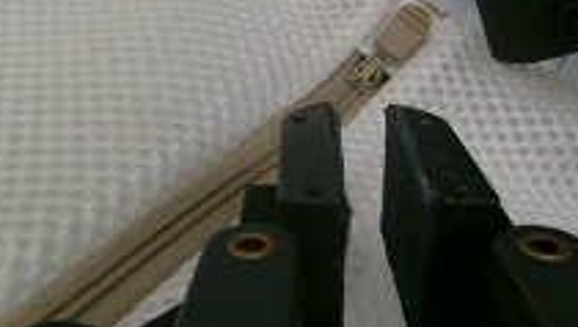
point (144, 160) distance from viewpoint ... 5 in.
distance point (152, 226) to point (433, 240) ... 2 in.
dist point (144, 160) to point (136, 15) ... 2 in.
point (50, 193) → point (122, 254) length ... 1 in.
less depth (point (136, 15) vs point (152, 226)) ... Point (152, 226).
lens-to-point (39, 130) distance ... 5 in.
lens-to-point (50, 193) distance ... 5 in.
